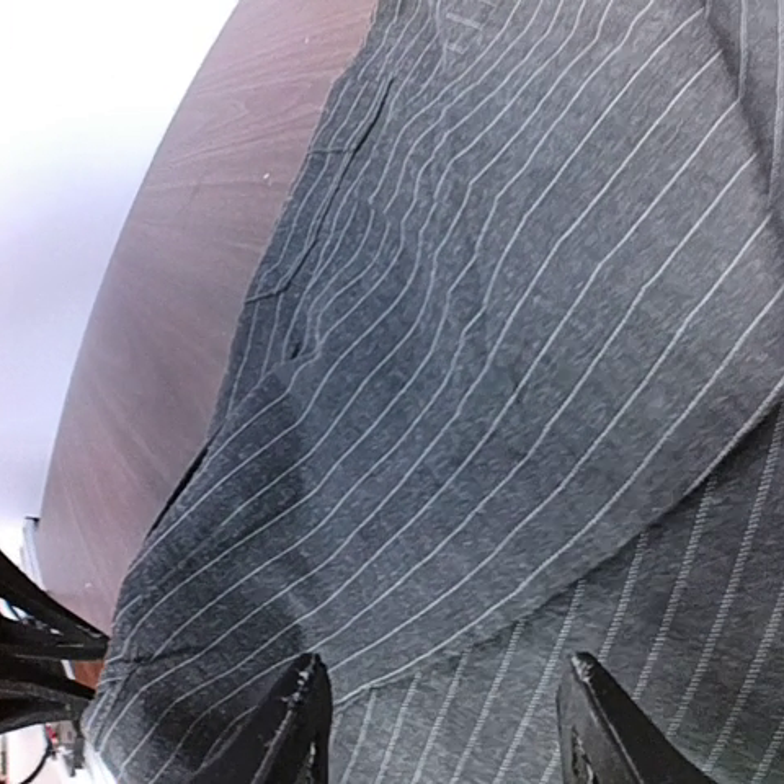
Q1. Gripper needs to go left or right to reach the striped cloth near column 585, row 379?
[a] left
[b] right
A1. b

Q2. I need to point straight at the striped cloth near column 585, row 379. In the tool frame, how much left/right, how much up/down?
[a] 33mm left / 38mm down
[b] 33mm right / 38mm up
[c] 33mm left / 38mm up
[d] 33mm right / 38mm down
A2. b

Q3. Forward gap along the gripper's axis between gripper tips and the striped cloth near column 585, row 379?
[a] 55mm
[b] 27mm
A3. a

